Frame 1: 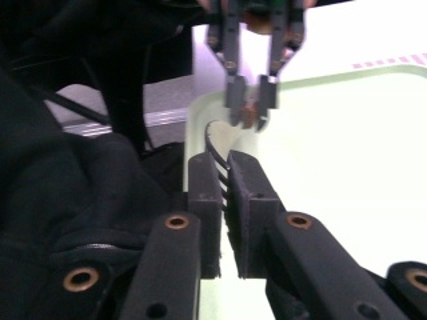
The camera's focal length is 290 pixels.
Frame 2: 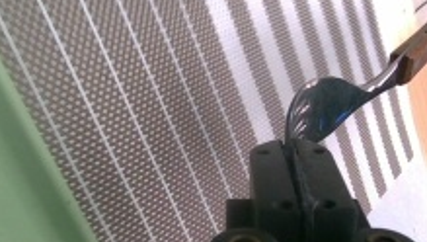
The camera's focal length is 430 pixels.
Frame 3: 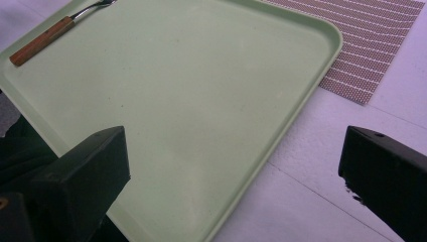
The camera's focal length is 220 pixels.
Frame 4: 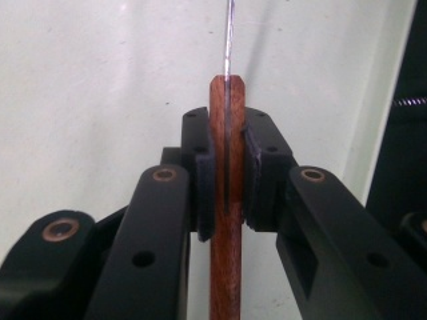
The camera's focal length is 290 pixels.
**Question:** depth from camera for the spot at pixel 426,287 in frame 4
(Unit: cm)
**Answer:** The distance between the lens and the spot at pixel 426,287 in frame 4 is 4.9 centimeters.

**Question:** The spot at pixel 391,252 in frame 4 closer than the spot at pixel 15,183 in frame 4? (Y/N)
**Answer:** Y.

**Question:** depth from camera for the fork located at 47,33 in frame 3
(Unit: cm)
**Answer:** The camera sees the fork located at 47,33 in frame 3 at a depth of 30.9 centimeters.

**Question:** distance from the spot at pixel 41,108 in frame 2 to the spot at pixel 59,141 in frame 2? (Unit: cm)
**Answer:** Between the spot at pixel 41,108 in frame 2 and the spot at pixel 59,141 in frame 2, the distance is 1.1 centimeters.

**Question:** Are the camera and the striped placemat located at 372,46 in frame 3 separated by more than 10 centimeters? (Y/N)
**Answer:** Y.

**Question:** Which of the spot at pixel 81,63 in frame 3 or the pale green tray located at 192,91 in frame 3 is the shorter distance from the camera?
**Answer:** Depth-wise, of the spot at pixel 81,63 in frame 3 and the pale green tray located at 192,91 in frame 3, the nearer is the pale green tray located at 192,91 in frame 3.

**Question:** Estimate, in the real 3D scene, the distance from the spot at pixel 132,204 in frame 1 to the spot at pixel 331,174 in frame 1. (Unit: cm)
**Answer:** The Euclidean distance from the spot at pixel 132,204 in frame 1 to the spot at pixel 331,174 in frame 1 measures 17.8 centimeters.

